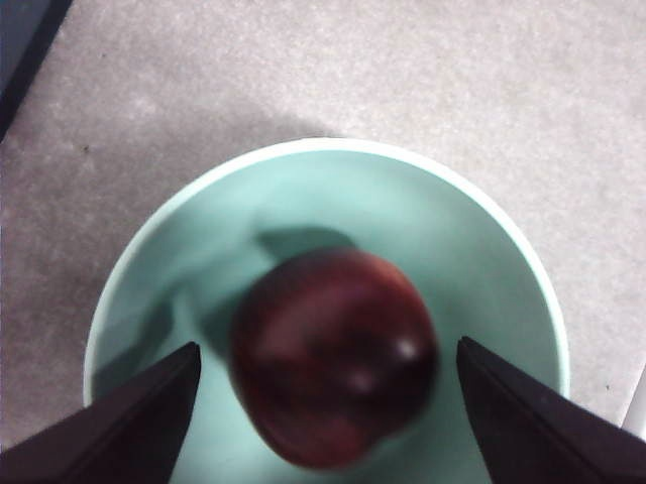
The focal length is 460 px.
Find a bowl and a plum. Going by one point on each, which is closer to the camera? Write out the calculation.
Bowl: at (474, 262), depth ≈ 14.0 cm
Plum: at (333, 357), depth ≈ 11.1 cm
Comparison: 11.1 < 14.0
Closer to the camera: plum
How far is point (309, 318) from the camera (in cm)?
11.5
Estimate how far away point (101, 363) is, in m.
0.115
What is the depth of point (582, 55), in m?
0.184
